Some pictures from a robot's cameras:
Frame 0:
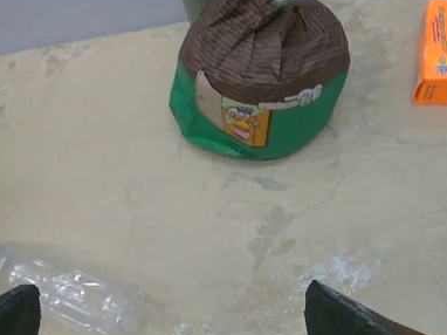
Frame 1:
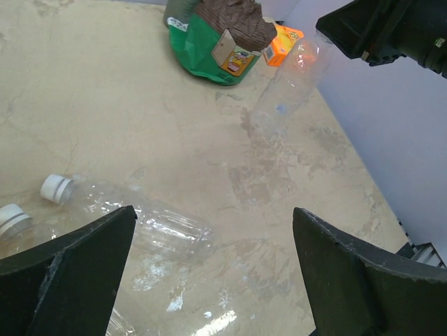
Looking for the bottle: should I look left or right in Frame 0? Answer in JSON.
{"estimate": "left"}

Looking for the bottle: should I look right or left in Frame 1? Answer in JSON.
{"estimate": "right"}

